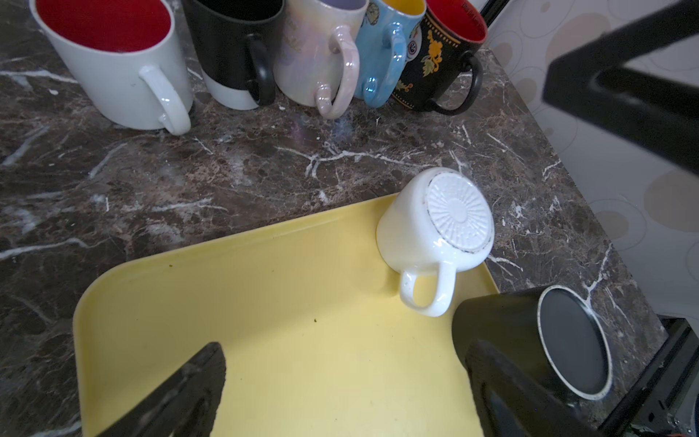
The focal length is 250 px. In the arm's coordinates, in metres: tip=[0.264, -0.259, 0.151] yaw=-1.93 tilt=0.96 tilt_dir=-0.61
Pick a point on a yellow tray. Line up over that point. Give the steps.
Yellow tray: at (340, 365)
Spot straight below the gripper: (289, 352)
Error right in the picture ≈ 0.048 m
Error up in the picture ≈ -0.010 m
Picture right, in the arm's axes = (cos(yaw), sin(yaw)) = (cos(-1.93), sin(-1.93)) = (-0.352, -0.936)
Picture up, in the arm's axes = (-sin(yaw), cos(yaw)) = (0.936, -0.352)
Move = error right × picture right + error up × picture up = 0.048 × (-0.352, -0.936) + (-0.010) × (0.936, -0.352) = (-0.026, -0.041) m
Target = tip + move = (0.264, -0.259) + (-0.026, -0.041) = (0.238, -0.300) m
Distance to move = √((-0.026)² + (-0.041)²) = 0.049 m
Lined up before moving (within 0.02 m)? 0.049 ≥ 0.02, so no
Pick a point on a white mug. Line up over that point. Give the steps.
White mug: at (122, 29)
Spot straight below the gripper: (289, 352)
Error right in the picture ≈ -0.181 m
Error up in the picture ≈ 0.246 m
Picture right, in the arm's axes = (cos(yaw), sin(yaw)) = (cos(-1.93), sin(-1.93)) = (-0.352, -0.936)
Picture up, in the arm's axes = (-sin(yaw), cos(yaw)) = (0.936, -0.352)
Move = error right × picture right + error up × picture up = -0.181 × (-0.352, -0.936) + 0.246 × (0.936, -0.352) = (0.294, 0.083) m
Target = tip + move = (0.264, -0.259) + (0.294, 0.083) = (0.558, -0.176) m
Distance to move = √(0.294² + 0.083²) = 0.305 m
Lined up before moving (within 0.02 m)? 0.305 ≥ 0.02, so no
